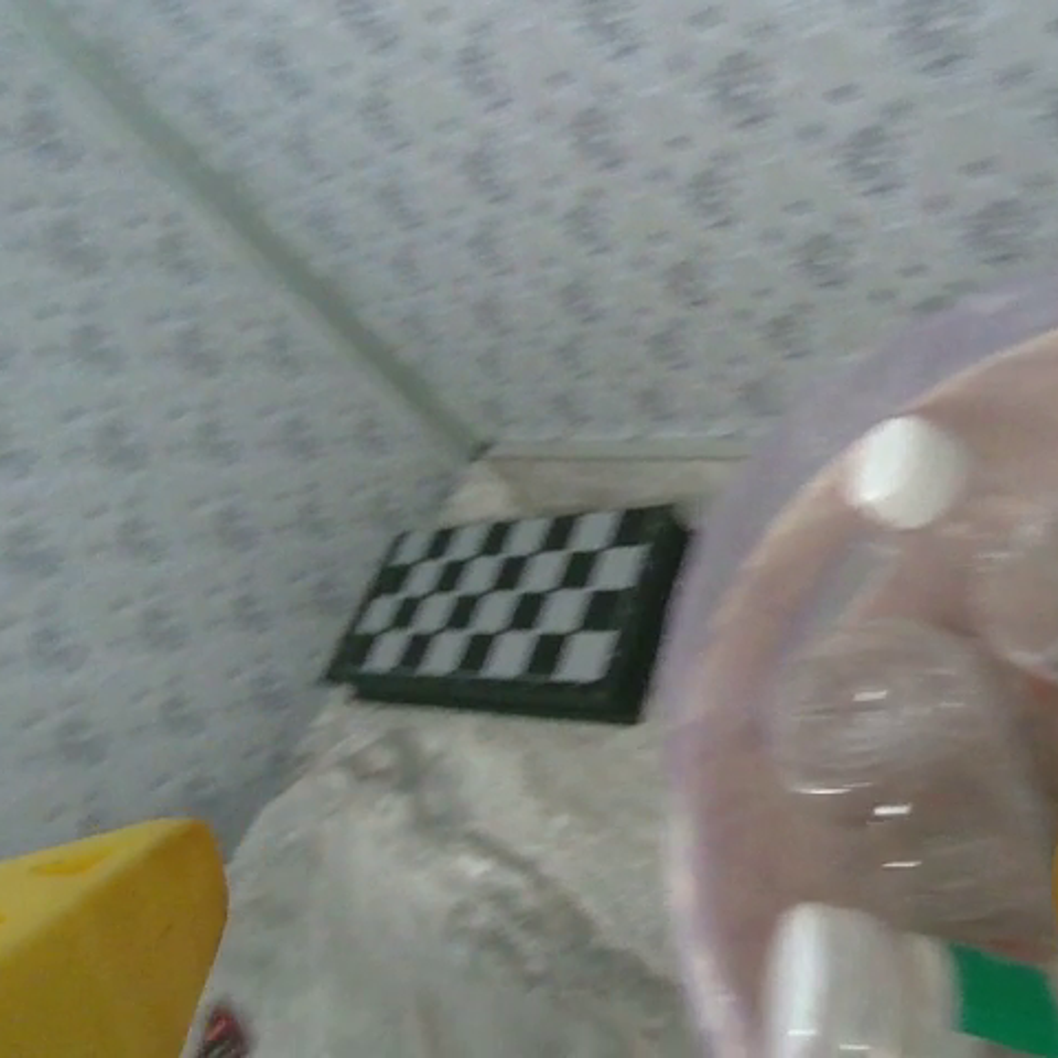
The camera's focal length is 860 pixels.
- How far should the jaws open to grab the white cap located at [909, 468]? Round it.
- approx. 4 cm
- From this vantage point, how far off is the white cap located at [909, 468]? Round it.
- approx. 26 cm
